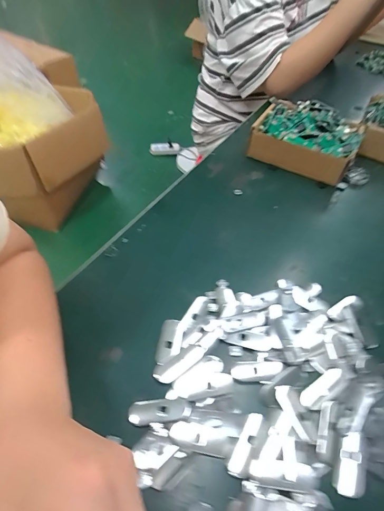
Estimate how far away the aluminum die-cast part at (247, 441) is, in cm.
26.2
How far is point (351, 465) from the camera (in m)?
0.253
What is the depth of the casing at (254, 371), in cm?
30.3
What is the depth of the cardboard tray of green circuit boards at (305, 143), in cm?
53.7
